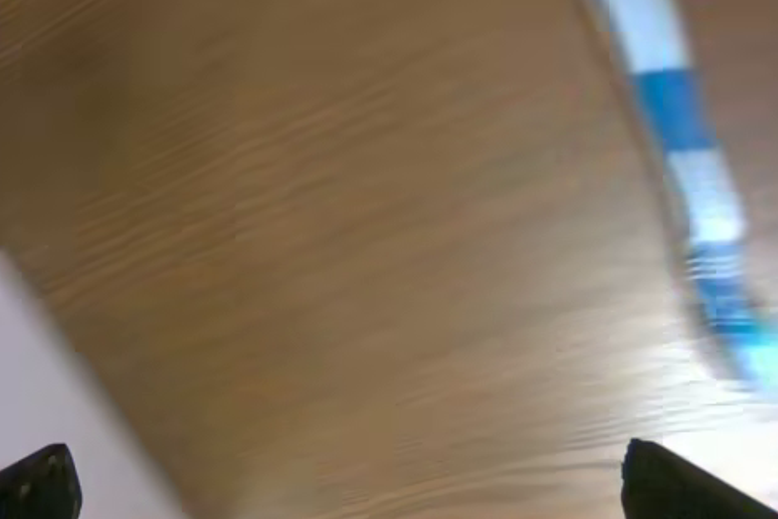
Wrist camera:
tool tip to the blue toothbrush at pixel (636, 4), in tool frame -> right 10.7cm / up 8.0cm / forward 14.6cm
